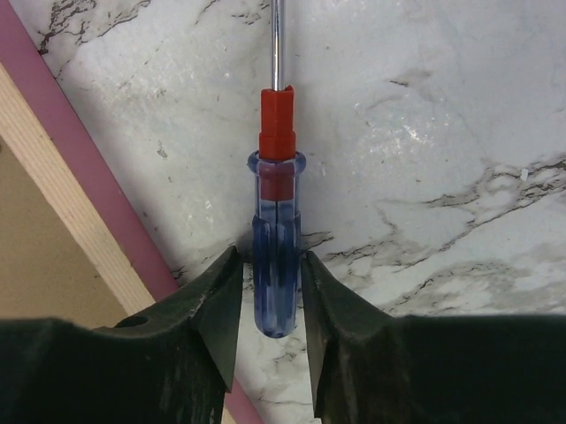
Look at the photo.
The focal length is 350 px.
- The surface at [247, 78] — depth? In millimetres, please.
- Approximately 122 millimetres.
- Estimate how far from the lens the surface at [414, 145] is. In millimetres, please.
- Roughly 131 millimetres.
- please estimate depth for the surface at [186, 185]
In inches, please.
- The depth is 5.5 inches.
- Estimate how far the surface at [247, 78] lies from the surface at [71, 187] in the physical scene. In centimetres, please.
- 7.2 centimetres
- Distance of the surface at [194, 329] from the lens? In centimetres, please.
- 7.3 centimetres.
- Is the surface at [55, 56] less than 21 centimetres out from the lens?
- Yes
